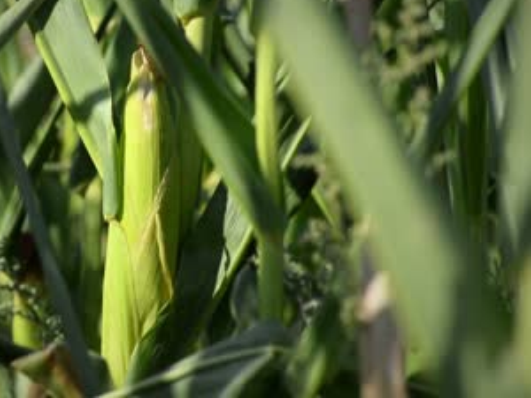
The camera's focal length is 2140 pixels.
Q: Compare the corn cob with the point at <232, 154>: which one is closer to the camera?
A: The point at <232, 154>
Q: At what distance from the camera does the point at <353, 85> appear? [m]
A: 0.89 meters
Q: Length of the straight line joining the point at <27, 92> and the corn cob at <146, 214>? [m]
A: 0.43 meters
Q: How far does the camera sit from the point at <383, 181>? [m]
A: 0.88 meters
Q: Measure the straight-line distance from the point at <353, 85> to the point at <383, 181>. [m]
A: 0.04 meters
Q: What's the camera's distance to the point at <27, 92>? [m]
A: 2.03 meters
